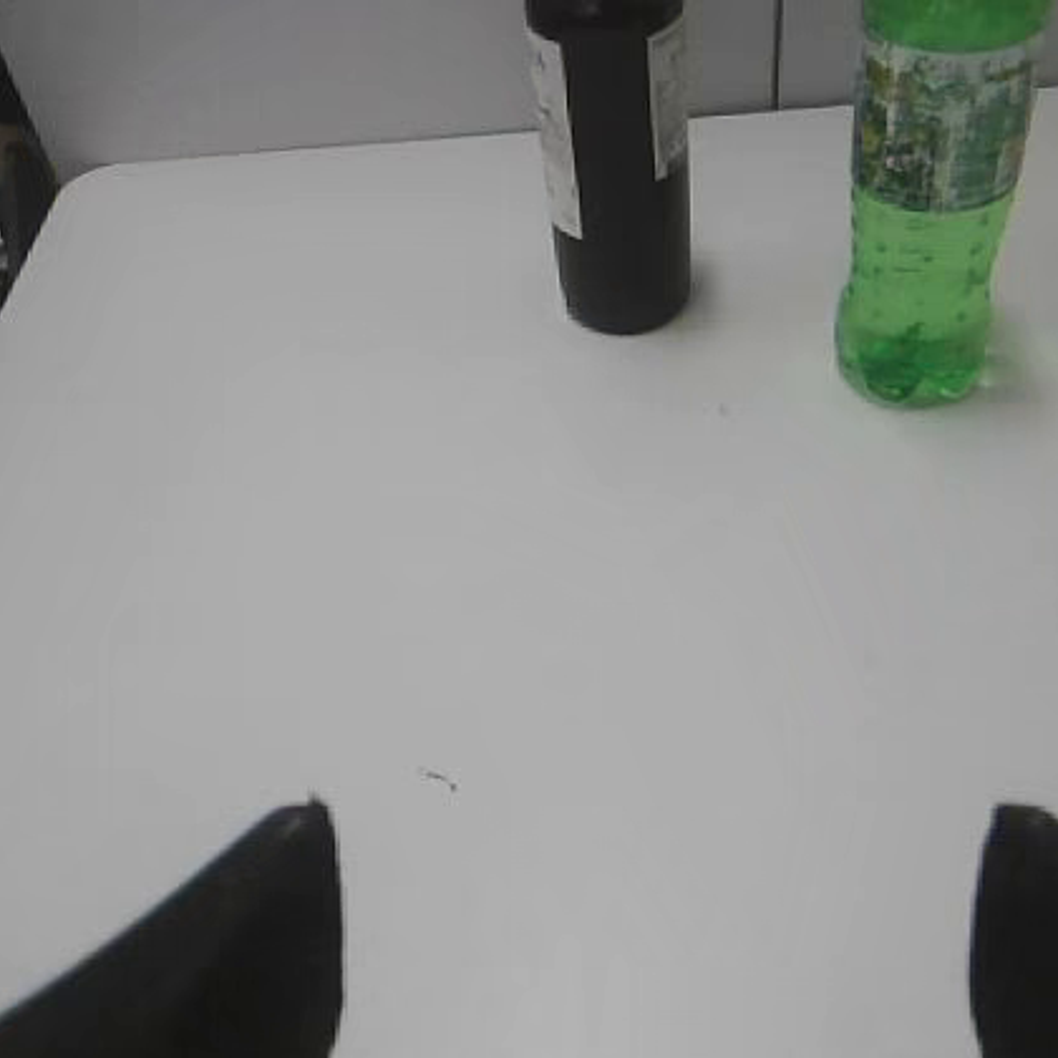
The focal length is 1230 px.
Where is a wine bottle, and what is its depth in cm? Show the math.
Location: (608, 56)
Opposite edges: (544, 168), (685, 164)
Span in pixels = √((685 − 544)² + (168 − 164)²) = 141 px
Real span ≈ 5.4 cm
Distance = focal length × real span ÷ span in pixels = 1230 × 5.4 ÷ 141 = 47.1 cm
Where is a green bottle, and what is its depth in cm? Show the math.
Location: (950, 64)
Opposite edges: (856, 192), (1009, 206)
Span in pixels = √((1009 − 856)² + (206 − 192)²) = 154 px
Real span ≈ 5.1 cm
Distance = focal length × real span ÷ span in pixels = 1230 × 5.1 ÷ 154 = 40.7 cm
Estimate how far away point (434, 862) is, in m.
0.354
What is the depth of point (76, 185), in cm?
60.5
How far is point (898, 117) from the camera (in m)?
0.397
